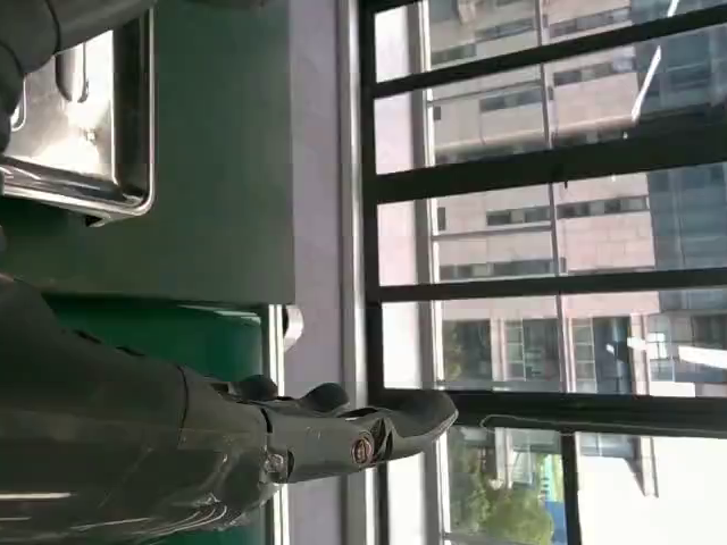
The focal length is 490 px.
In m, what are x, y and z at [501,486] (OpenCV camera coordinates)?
(0.635, 0.995, 2.310)

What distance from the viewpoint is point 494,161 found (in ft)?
7.759

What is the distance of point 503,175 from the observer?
7.724ft

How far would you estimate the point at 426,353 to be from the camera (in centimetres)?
250.5

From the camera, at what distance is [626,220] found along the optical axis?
221.8 cm

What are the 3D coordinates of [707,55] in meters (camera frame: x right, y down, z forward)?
(1.446, -0.920, 2.162)

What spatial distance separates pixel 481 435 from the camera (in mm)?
2370

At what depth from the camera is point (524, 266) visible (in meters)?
2.358

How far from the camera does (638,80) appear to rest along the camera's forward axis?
224.3cm

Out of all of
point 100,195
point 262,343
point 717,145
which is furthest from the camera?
point 717,145

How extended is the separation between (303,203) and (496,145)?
3.409ft

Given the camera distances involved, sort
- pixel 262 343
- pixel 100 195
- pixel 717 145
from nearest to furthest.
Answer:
pixel 100 195 < pixel 262 343 < pixel 717 145

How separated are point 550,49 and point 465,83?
0.402 metres

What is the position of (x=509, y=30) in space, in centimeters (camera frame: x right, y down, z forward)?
(70.7, -118.4, 244.4)

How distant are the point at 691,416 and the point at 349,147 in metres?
1.884

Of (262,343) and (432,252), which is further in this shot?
(432,252)

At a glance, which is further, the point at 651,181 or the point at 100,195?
the point at 651,181

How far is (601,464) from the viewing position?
224.5 cm

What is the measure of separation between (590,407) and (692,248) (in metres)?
0.792

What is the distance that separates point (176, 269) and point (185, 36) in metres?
0.253

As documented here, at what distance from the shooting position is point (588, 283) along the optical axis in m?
2.243

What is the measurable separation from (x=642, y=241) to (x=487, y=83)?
1027 millimetres

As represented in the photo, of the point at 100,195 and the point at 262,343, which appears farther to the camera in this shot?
the point at 262,343
